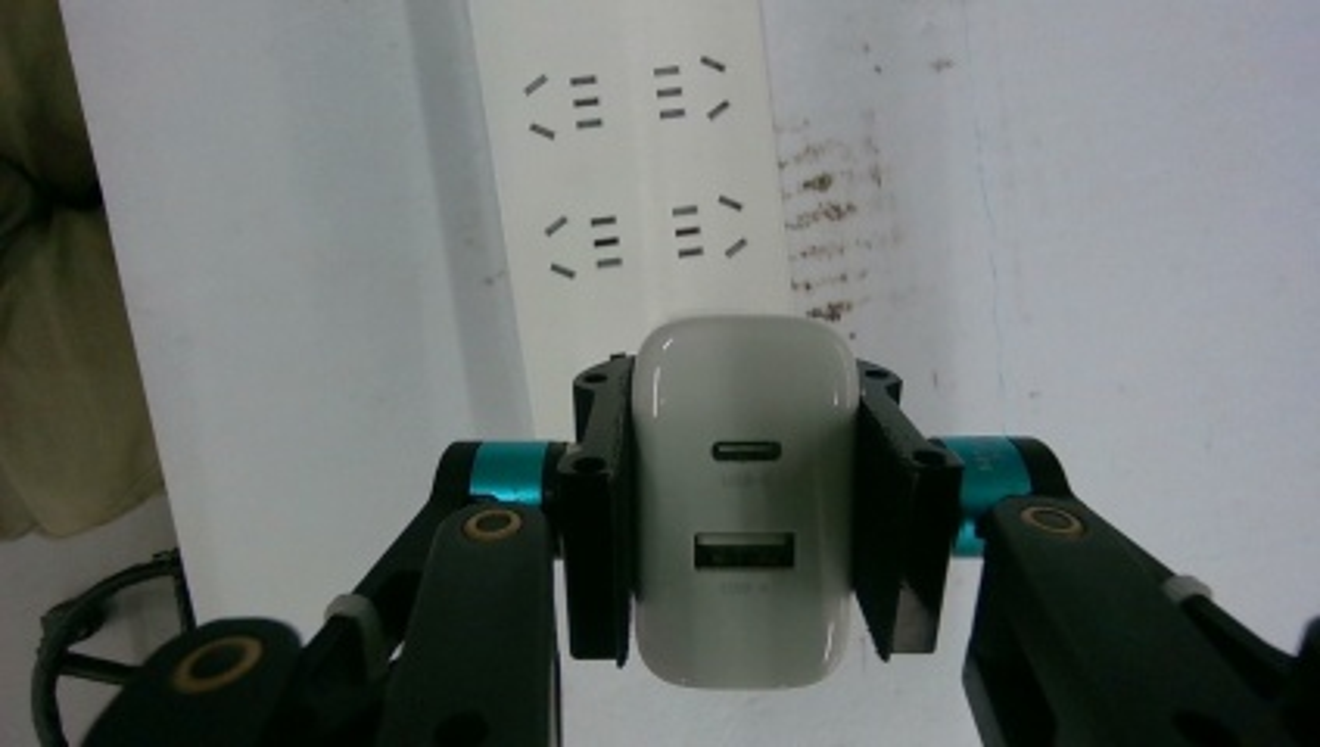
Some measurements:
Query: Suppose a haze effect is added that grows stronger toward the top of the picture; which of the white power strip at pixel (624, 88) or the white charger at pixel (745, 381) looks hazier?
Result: the white power strip
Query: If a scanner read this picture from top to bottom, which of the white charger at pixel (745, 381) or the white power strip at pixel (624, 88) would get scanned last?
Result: the white charger
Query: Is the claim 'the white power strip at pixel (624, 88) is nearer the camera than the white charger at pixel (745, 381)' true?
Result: no
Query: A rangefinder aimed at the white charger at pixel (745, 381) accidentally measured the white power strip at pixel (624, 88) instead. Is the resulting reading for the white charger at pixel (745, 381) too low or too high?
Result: too high
